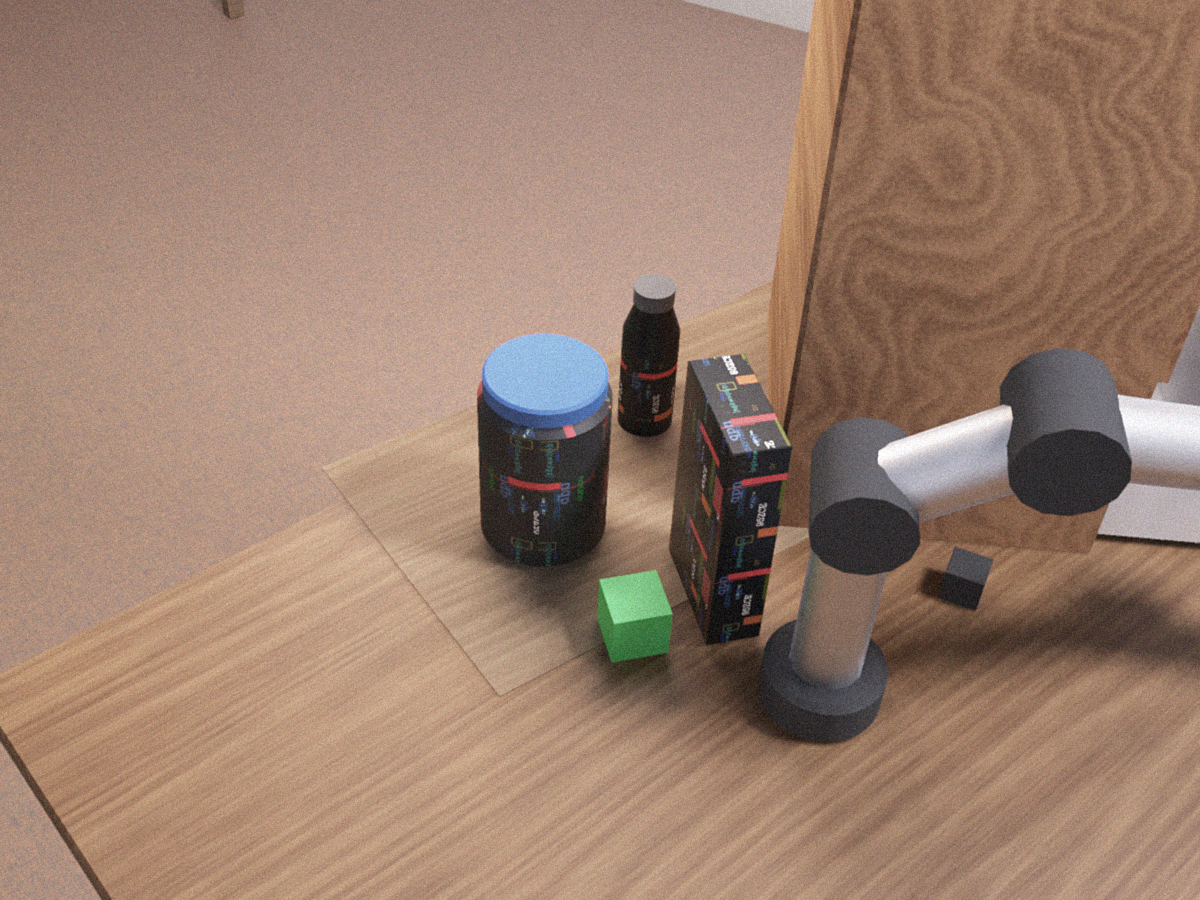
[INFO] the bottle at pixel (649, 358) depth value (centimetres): 100
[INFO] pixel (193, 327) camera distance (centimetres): 248
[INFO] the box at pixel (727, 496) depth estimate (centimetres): 81
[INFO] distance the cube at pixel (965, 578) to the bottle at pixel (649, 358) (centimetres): 27
